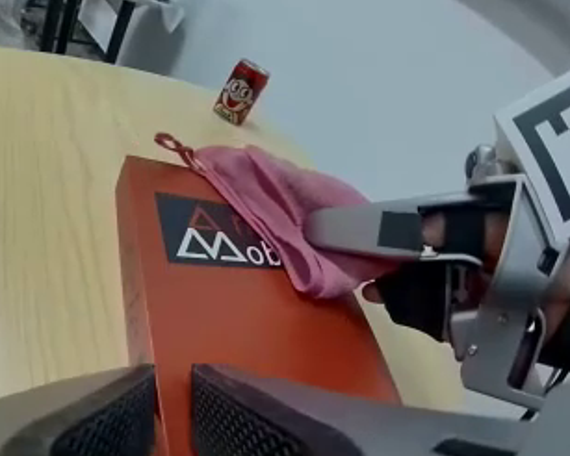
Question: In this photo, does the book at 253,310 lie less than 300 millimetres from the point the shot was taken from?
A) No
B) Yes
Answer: B

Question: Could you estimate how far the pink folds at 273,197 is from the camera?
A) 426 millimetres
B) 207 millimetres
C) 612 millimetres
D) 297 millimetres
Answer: B

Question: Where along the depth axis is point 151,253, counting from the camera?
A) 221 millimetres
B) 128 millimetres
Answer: B

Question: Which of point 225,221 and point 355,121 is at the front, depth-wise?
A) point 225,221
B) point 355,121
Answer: A

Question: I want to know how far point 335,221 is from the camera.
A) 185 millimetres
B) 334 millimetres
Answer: A

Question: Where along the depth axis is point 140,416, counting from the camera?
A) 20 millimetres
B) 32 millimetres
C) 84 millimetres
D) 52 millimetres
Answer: C

